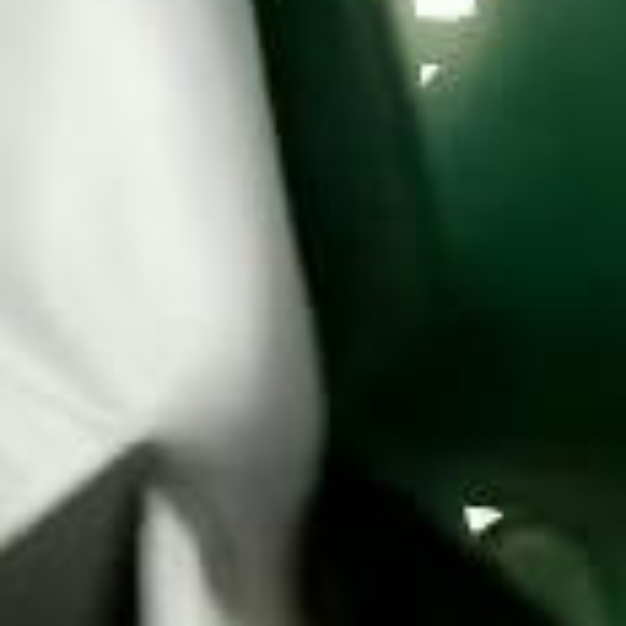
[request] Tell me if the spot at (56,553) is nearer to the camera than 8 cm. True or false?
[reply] False
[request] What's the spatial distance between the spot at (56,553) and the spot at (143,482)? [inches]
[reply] About 1.0 in
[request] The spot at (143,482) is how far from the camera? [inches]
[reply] About 6.0 in
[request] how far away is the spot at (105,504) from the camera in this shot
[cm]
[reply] About 14.1 cm
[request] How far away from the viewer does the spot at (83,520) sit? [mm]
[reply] About 136 mm
